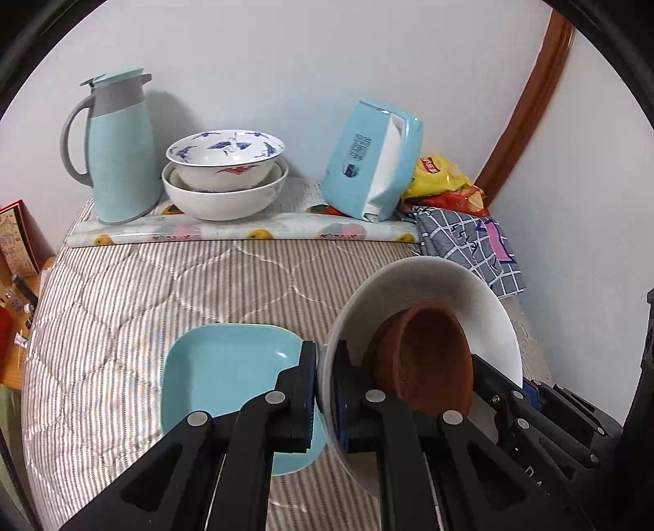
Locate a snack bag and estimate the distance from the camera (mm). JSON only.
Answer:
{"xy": [446, 179], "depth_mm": 454}

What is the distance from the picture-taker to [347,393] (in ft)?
0.27

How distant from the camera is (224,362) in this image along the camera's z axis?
0.742 feet

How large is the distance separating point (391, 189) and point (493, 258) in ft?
0.93

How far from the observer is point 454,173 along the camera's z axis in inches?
17.76

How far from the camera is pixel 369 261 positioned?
384mm

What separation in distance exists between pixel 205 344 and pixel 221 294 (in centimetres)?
7.8

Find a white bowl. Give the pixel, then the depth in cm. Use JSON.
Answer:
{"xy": [428, 286], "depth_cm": 13.0}

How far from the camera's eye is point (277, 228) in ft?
1.14

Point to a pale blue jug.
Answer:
[118, 151]

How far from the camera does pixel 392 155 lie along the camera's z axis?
318 millimetres

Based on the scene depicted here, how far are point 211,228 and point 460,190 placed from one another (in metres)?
0.48

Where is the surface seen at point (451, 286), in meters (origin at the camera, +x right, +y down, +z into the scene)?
(0.073, 0.001, 0.131)

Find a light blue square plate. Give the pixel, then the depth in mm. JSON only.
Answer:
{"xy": [229, 376], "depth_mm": 220}

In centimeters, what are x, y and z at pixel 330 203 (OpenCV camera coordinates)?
(1.2, -14.5, 43.5)

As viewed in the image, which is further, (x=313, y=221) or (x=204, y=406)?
(x=313, y=221)

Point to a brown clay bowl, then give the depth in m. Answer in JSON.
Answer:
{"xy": [425, 359], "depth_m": 0.131}

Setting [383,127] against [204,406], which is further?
[383,127]

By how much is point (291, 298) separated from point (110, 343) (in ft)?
0.77

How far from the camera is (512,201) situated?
53.4 cm

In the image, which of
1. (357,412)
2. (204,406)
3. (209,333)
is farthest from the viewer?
(209,333)

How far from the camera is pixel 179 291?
0.893 ft
